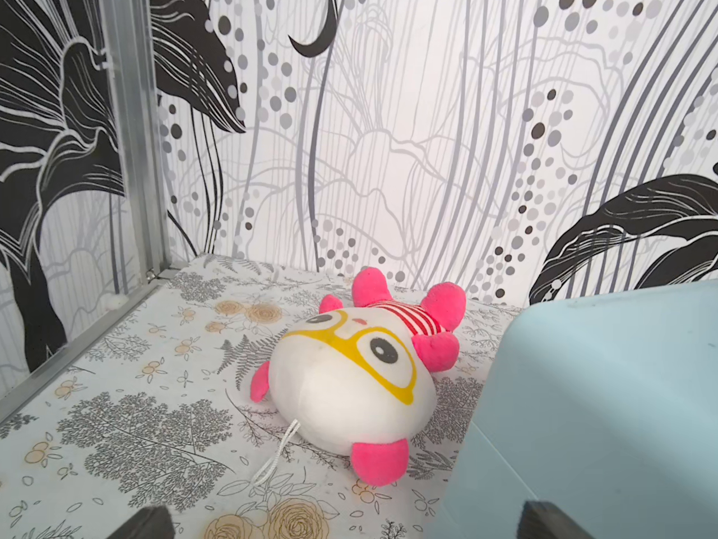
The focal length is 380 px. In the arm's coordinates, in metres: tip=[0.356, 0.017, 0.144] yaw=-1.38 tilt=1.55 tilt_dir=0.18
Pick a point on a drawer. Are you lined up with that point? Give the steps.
Drawer: at (670, 432)
Going straight down, the gripper lands: below the picture
Error right in the picture ~ 0.083 m
Error up in the picture ~ 0.013 m
Picture right, in the arm's axes = (cos(yaw), sin(yaw)) = (cos(-1.38), sin(-1.38)) = (0.190, -0.982)
Picture up, in the arm's axes = (-sin(yaw), cos(yaw)) = (0.982, 0.190)
Move = error right * picture right + error up * picture up = 0.083 * (0.190, -0.982) + 0.013 * (0.982, 0.190) = (0.029, -0.079) m
New position = tip + move = (0.356, 0.017) + (0.029, -0.079) = (0.385, -0.062) m
Length of the move = sqrt(0.029**2 + (-0.079)**2) = 0.084 m
Lined up (within 0.02 m)? 0.084 >= 0.02, so no
